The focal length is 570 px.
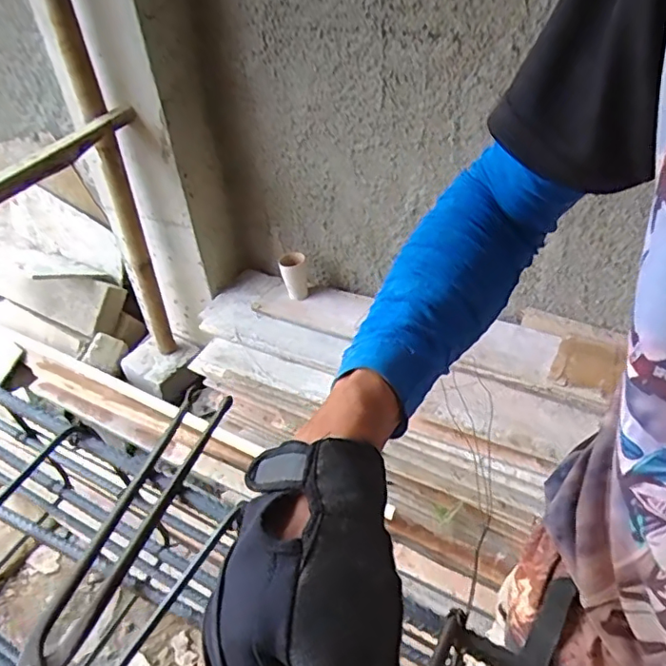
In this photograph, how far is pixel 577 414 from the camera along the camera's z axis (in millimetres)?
1263

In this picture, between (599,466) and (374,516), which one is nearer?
(374,516)

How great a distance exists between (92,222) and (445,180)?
4.951 ft

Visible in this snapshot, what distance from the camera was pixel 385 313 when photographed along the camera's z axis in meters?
0.34

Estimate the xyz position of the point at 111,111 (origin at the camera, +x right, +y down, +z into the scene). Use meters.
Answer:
(-0.617, -0.617, 1.584)

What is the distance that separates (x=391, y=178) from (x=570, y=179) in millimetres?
1132

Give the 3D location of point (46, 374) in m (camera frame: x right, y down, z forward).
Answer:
(-0.979, 0.141, 1.938)

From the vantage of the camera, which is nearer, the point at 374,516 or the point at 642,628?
the point at 374,516

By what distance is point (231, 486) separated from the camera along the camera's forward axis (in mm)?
1514

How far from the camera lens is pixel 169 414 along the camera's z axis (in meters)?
1.72

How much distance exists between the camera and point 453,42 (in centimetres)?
115.3

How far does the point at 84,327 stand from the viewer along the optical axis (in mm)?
2159

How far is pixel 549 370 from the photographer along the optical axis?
1.30 meters

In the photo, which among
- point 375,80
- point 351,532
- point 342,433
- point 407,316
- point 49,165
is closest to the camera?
point 351,532

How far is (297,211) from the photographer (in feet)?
5.30

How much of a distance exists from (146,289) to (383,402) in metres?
1.65

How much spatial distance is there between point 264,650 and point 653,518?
192mm

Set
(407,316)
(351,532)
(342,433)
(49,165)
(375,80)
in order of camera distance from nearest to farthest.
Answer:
(351,532)
(342,433)
(407,316)
(375,80)
(49,165)

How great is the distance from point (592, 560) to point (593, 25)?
0.29m

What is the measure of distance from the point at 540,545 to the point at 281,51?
1.30 meters

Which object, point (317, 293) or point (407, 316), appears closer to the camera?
point (407, 316)

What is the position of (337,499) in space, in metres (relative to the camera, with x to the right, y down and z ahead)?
(0.002, 0.076, 0.257)

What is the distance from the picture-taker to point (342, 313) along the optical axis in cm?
159.1
